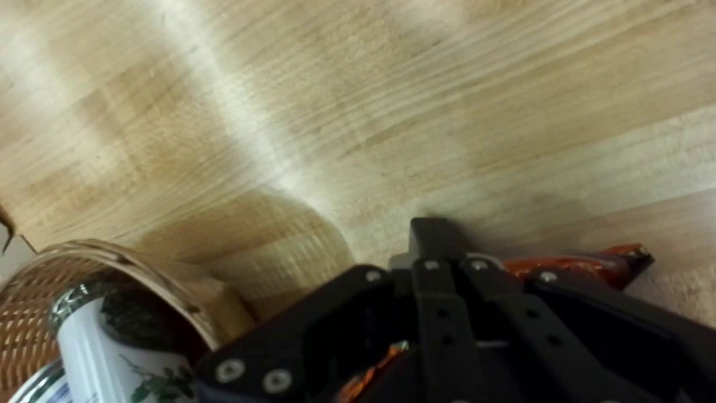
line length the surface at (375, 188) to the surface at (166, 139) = 11.4 cm
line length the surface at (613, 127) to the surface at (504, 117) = 3.5 cm
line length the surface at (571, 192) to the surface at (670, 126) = 3.6 cm
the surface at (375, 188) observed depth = 17.7 cm
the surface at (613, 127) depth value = 13.9 cm
